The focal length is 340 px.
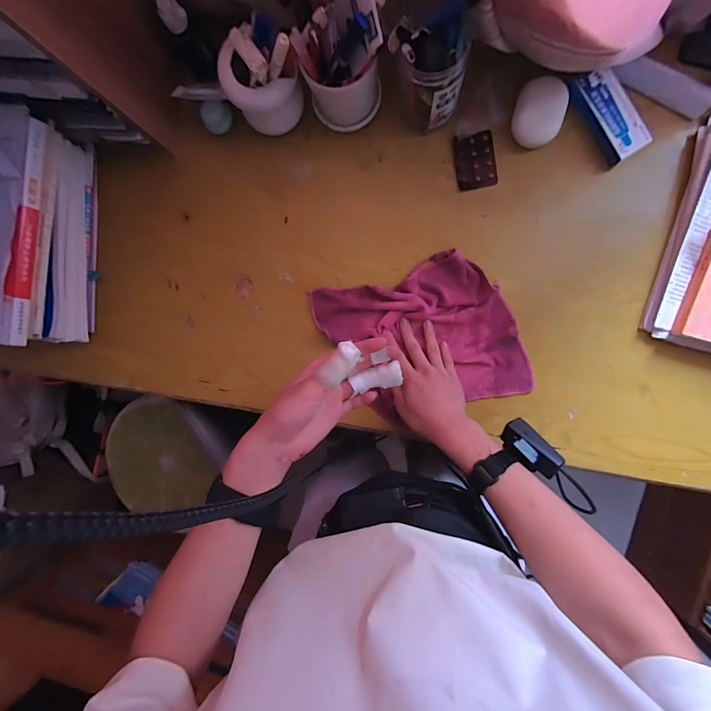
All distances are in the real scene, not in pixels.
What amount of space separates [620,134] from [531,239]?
0.158 meters

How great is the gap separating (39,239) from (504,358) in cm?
67.9

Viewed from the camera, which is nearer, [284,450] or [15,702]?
[284,450]

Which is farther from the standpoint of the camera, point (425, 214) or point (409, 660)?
point (425, 214)

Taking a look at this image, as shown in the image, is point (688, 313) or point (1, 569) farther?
point (1, 569)

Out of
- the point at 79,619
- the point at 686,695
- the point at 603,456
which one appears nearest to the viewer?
the point at 686,695

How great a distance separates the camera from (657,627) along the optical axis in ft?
0.854

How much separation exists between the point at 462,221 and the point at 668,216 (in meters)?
0.280

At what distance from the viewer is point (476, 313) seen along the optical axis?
0.496 meters

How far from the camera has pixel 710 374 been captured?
1.550 ft

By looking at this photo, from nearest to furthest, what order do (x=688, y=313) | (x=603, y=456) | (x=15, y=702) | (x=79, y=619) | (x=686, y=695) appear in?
(x=686, y=695), (x=688, y=313), (x=603, y=456), (x=15, y=702), (x=79, y=619)

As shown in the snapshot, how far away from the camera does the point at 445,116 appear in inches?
18.21

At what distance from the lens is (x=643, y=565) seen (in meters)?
1.077

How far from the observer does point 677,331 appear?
45.5 centimetres

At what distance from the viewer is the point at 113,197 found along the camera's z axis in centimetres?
55.2

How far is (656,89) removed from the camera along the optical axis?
442 mm

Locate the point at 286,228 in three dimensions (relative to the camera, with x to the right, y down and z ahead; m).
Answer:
(-0.108, -0.200, 0.531)

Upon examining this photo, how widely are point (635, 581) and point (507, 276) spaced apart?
1.252 ft

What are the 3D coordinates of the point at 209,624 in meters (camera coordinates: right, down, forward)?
(-0.133, 0.246, 0.309)

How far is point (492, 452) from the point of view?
1.263ft

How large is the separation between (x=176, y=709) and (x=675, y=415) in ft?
2.188

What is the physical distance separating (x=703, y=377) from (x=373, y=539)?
0.511 metres

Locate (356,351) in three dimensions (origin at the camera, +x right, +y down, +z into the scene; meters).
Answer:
(0.001, -0.003, 0.312)
